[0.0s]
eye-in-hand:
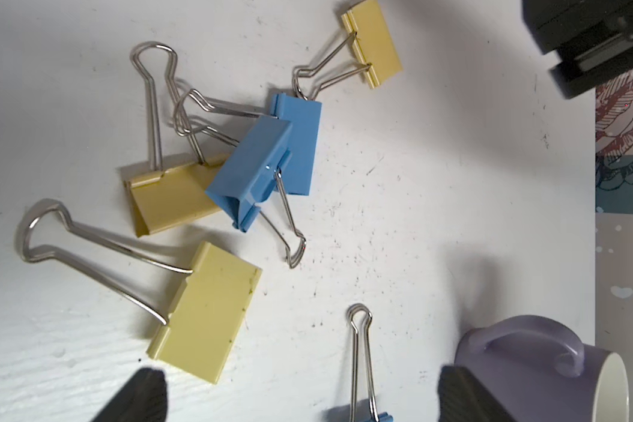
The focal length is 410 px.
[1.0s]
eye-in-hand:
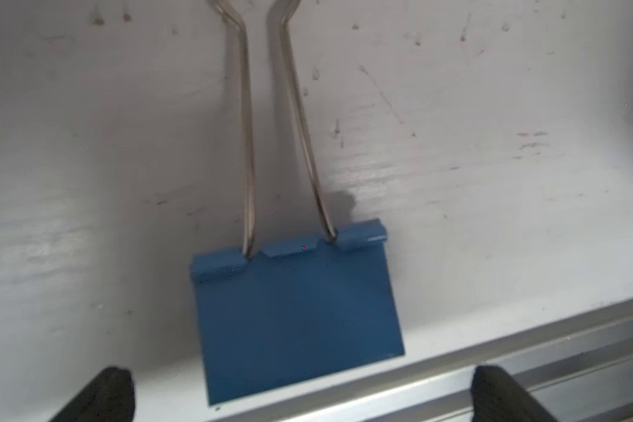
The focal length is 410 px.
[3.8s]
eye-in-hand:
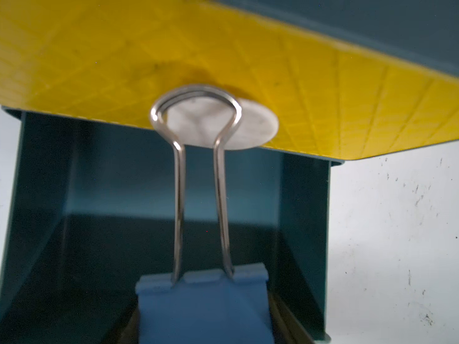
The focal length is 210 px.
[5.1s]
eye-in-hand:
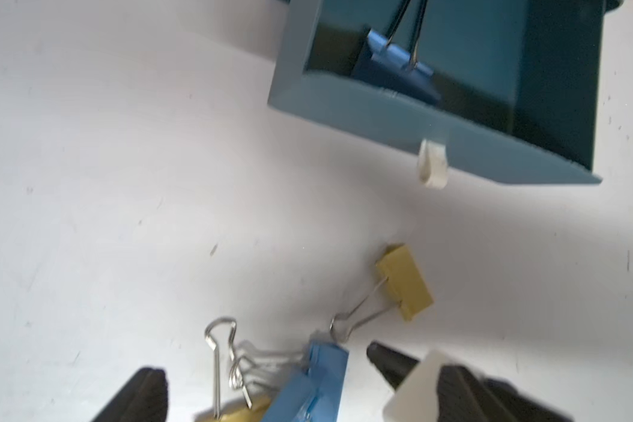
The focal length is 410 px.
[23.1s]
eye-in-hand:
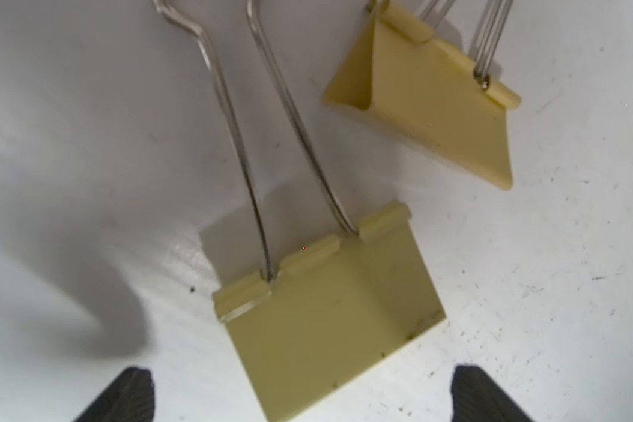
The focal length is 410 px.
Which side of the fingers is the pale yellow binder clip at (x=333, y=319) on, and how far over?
right by 0.007 m
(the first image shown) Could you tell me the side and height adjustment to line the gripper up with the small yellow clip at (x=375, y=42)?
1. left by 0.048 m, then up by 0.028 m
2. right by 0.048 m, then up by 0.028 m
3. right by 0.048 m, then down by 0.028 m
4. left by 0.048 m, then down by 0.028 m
2
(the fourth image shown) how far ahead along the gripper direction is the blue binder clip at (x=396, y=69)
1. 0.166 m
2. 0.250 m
1
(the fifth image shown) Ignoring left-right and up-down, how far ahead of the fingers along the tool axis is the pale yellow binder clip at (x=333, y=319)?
0.007 m
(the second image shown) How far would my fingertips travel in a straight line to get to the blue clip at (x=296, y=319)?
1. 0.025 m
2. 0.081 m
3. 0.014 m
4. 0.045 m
3
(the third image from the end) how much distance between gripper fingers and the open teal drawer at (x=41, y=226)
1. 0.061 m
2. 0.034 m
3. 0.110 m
3
